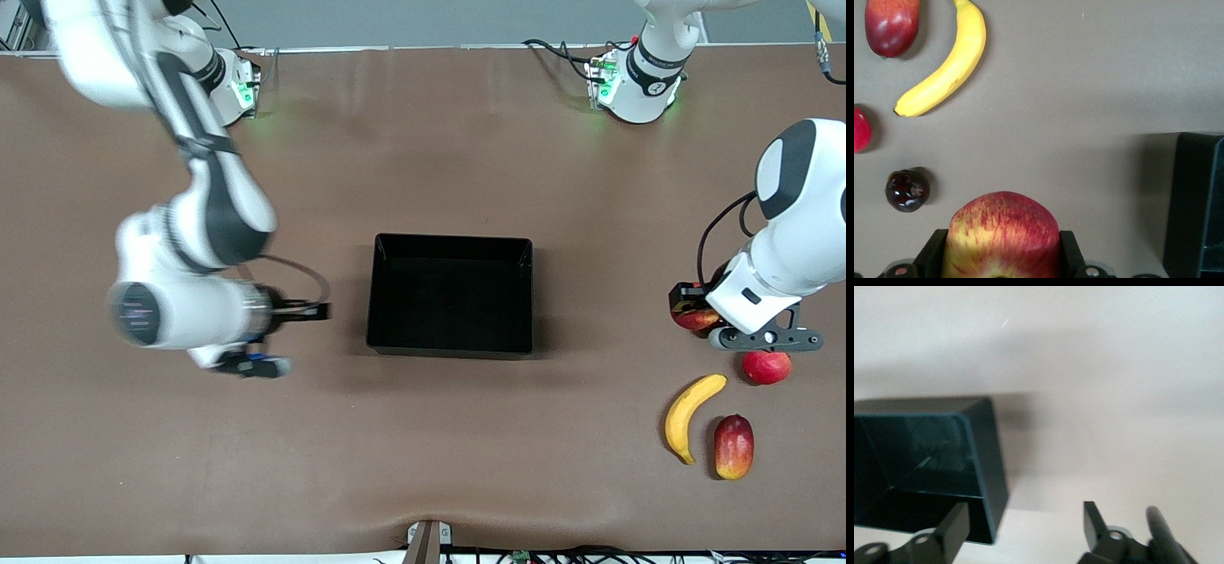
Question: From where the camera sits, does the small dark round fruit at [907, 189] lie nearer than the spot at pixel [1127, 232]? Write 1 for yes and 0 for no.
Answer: 1

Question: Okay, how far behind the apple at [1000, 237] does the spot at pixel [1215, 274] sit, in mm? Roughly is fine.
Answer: 329

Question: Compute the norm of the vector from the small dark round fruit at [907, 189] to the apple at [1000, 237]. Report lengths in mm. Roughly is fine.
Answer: 304

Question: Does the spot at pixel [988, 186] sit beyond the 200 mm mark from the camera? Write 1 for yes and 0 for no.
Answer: 1

